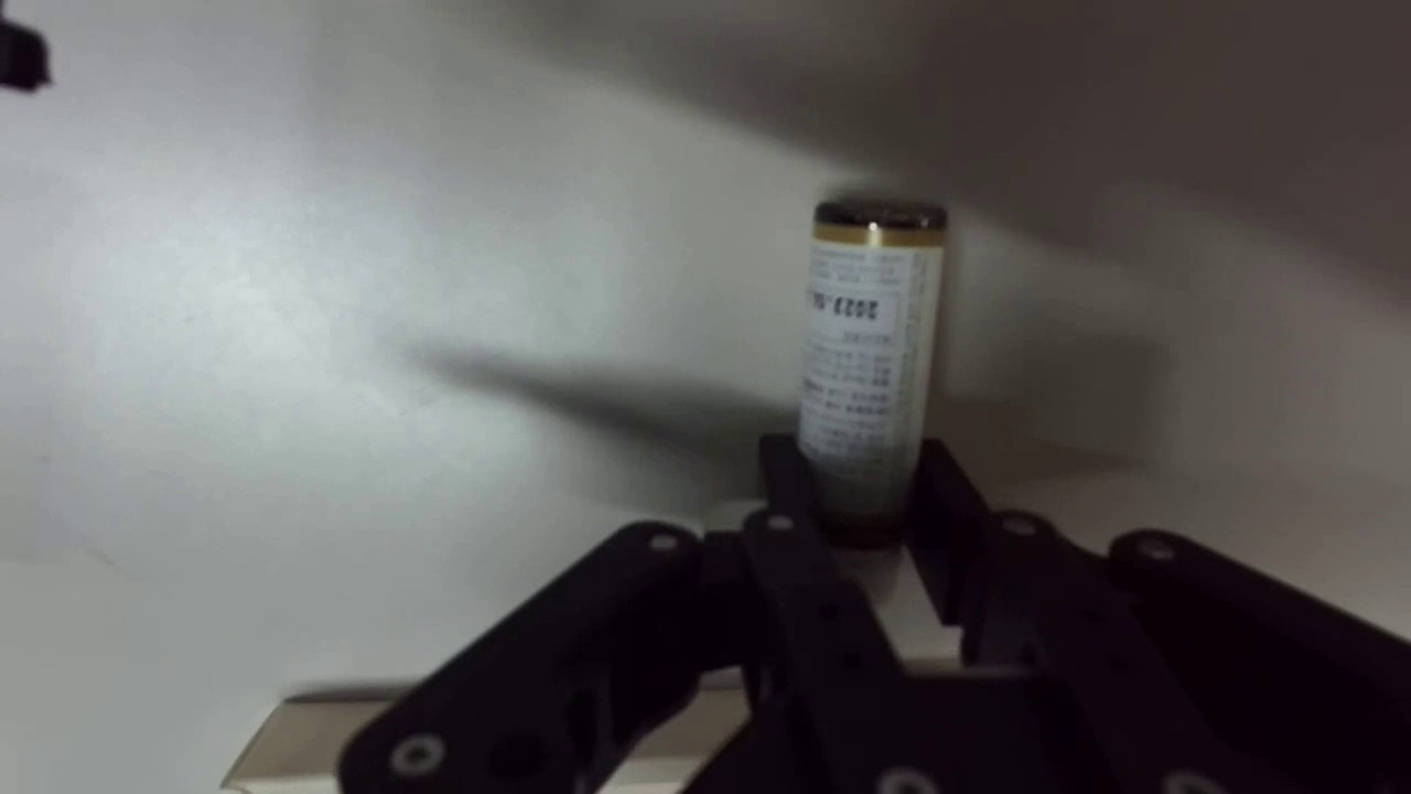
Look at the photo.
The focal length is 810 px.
For my lab report, what is the width of the printed bottle @ column 870, row 330? Answer in inches.
0.9 inches.
Along its longest axis, how long is the printed bottle @ column 870, row 330? Answer in inches.
2.4 inches.
